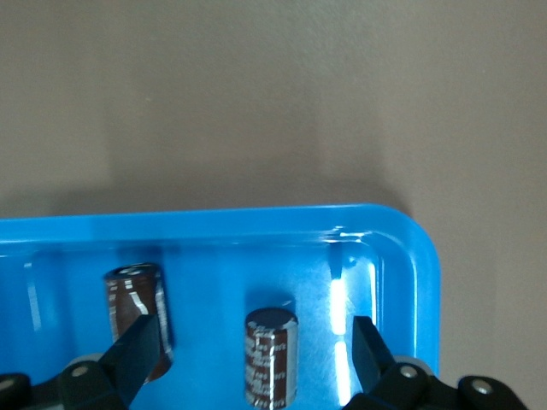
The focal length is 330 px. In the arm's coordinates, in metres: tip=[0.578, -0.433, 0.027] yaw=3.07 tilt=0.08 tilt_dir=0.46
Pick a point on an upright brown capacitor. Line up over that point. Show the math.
Upright brown capacitor: pixel (272, 358)
Going straight down, the gripper lands at: (258, 322)
Gap right in the picture: about 0.007 m
Gap up in the picture: about -0.017 m
Picture right, in the arm's axes = (cos(yaw), sin(yaw)) = (cos(3.07), sin(3.07)) = (-0.997, 0.072)
Picture up, in the arm's axes = (-sin(yaw), cos(yaw)) = (-0.072, -0.997)
Move = gap right * picture right + gap up * picture up = 0.007 * (-0.997, 0.072) + (-0.017) * (-0.072, -0.997) = (-0.006, 0.017) m
Goal = tip + move = (0.578, -0.433) + (-0.006, 0.017) = (0.572, -0.416) m
Length of the move = sqrt((-0.006)^2 + 0.017^2) = 0.018 m
Lined up before moving (within 0.02 m)? 0.018 < 0.02, so yes
